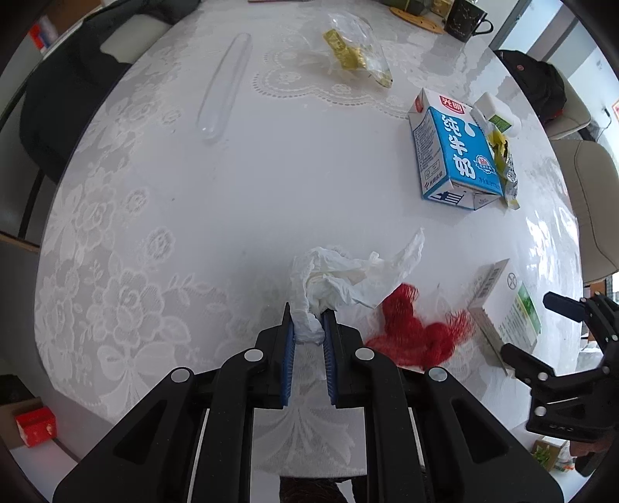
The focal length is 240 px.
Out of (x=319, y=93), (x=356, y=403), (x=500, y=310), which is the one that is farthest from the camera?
(x=319, y=93)

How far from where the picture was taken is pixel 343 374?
0.070 m

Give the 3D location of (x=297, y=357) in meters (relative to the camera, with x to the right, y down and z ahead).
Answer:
(-0.007, 0.070, 0.151)

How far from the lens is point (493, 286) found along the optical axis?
0.499ft

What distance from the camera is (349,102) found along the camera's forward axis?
0.202m

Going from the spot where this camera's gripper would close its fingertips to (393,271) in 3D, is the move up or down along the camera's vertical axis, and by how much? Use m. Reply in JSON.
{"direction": "up", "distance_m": 0.026}

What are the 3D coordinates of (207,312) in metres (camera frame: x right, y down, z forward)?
(-0.069, 0.040, 0.153)

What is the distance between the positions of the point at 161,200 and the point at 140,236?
0.035 m

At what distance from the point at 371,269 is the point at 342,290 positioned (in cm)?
2.0

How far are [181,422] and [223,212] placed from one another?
0.482ft

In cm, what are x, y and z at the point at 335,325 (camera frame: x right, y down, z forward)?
(1.2, 2.9, 9.5)

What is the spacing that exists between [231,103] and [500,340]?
0.331 meters

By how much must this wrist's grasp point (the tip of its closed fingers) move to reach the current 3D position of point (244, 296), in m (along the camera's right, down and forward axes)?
(-0.043, -0.006, 0.027)

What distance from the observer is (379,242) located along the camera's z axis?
17.3 cm

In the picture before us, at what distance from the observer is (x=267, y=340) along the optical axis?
0.088m

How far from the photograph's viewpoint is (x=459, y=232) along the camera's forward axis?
18.1 centimetres

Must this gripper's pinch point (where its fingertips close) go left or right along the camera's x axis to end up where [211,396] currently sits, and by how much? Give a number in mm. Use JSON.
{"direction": "left", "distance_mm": 31}

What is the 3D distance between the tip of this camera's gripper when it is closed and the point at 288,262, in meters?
0.046

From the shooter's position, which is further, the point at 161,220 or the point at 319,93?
the point at 319,93

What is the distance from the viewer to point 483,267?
0.176 metres

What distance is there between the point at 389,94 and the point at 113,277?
32.6cm

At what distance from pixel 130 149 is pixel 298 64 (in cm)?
20.8

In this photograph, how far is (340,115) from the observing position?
0.196 metres

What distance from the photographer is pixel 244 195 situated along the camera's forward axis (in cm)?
17.2

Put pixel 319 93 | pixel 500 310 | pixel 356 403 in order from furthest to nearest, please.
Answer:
pixel 319 93, pixel 500 310, pixel 356 403

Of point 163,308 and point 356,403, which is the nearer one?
point 356,403

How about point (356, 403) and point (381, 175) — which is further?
point (381, 175)
